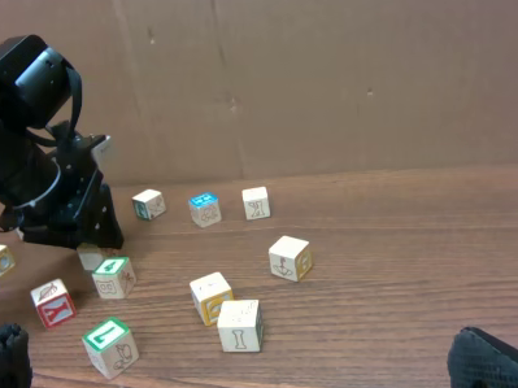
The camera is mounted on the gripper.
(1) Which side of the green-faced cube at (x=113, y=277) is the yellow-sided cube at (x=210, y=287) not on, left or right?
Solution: left
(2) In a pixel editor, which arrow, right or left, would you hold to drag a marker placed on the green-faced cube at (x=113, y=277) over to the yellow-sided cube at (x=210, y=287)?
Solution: right
